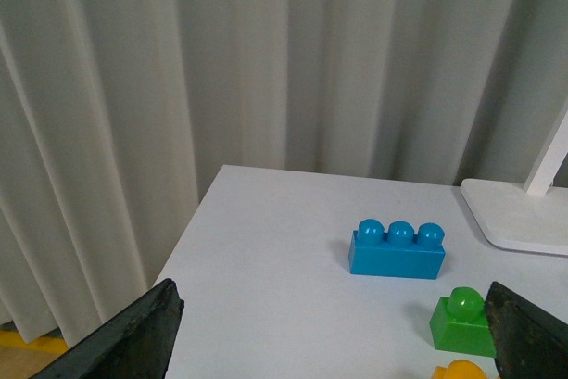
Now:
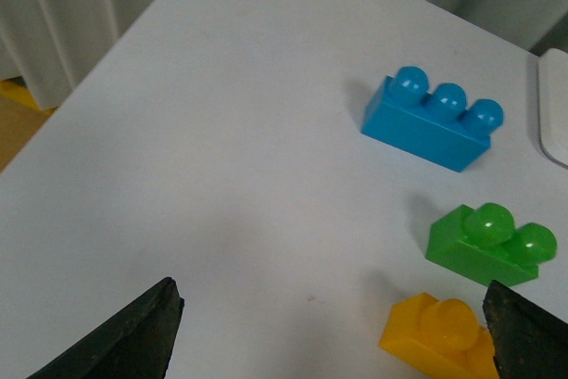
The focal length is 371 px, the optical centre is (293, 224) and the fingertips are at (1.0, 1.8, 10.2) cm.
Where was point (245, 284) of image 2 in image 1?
out of view
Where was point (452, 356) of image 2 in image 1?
out of view
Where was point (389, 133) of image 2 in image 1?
[371, 268]
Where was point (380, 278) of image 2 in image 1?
[405, 374]
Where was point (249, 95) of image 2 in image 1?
[263, 273]
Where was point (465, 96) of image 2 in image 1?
[411, 226]
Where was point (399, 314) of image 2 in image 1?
out of view
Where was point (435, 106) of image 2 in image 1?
[394, 238]
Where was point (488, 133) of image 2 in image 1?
[439, 244]
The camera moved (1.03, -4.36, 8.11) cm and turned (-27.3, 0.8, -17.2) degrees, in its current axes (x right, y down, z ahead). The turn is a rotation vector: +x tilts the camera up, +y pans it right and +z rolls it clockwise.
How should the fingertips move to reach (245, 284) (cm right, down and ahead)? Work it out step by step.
Same point in image 1: out of view, so can't triangulate
Depth by eye ≈ 22.4 cm
Right of the camera = (x - centre x) × depth / focal length = (245 - 293) × 22.4 / 371 = -2.9 cm
Down from the camera = (y - centre y) × depth / focal length = (284 - 224) × 22.4 / 371 = 3.6 cm
From the fingertips = (right, down, depth) - fingertips = (-2.9, 3.6, 22.4) - (1.0, 1.8, 10.2) = (-3.9, 1.8, 12.2) cm
Between the fingers? no
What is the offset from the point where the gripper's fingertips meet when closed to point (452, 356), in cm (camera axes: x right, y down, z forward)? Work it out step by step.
Same point in image 1: out of view, so can't triangulate
Depth by eye ≈ 19.7 cm
Right of the camera = (x - centre x) × depth / focal length = (452 - 293) × 19.7 / 371 = 8.4 cm
Down from the camera = (y - centre y) × depth / focal length = (356 - 224) × 19.7 / 371 = 7.0 cm
From the fingertips = (right, down, depth) - fingertips = (8.4, 7.0, 19.7) - (1.0, 1.8, 10.2) = (7.4, 5.2, 9.5) cm
Between the fingers? no
